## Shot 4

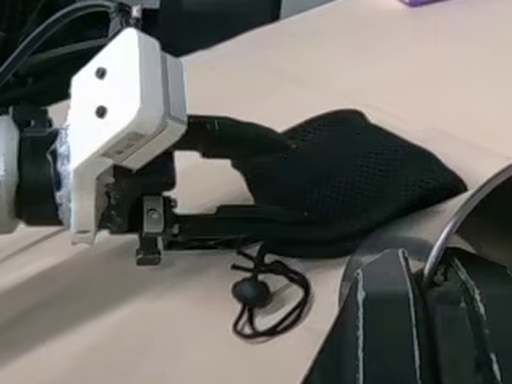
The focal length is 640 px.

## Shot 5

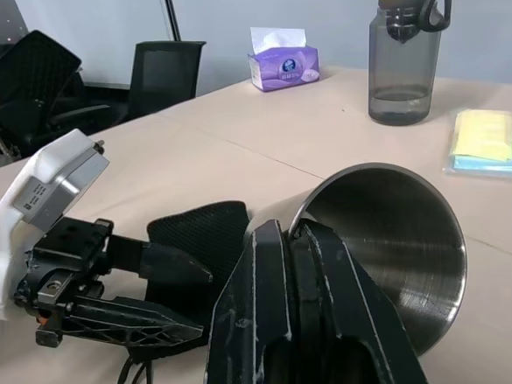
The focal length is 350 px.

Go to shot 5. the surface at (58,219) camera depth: 7.9 inches
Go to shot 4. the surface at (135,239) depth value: 15.2 inches
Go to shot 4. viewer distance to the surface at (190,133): 12.2 inches
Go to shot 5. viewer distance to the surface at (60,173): 6.8 inches
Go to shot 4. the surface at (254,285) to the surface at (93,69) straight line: 4.8 inches
